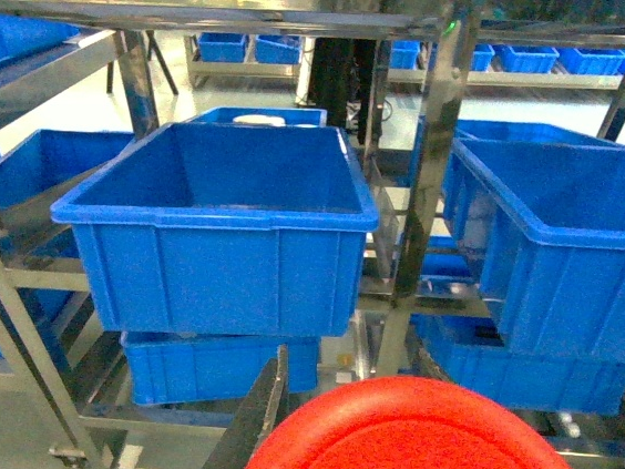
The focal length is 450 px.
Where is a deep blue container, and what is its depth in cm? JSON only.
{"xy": [237, 238], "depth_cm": 49.2}
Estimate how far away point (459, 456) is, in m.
0.064
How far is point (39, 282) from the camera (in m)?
0.730
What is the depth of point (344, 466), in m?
0.062
